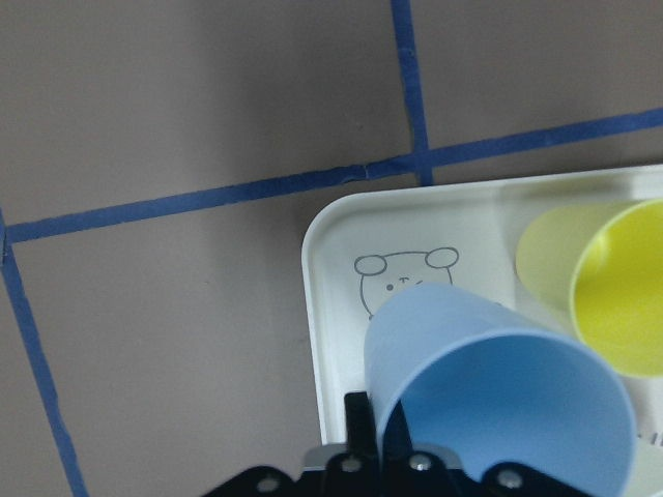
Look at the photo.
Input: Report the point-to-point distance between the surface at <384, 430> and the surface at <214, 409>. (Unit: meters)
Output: 0.180 m
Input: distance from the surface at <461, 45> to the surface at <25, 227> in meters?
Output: 0.255 m
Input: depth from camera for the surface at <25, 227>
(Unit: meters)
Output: 0.261 m
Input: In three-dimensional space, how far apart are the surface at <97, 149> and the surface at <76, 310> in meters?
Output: 0.090 m
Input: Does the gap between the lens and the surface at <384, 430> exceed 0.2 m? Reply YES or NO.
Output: NO
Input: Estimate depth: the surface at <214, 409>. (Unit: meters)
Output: 0.283 m
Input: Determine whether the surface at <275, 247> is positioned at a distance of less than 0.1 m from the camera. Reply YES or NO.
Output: NO
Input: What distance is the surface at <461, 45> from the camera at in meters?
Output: 0.255 m
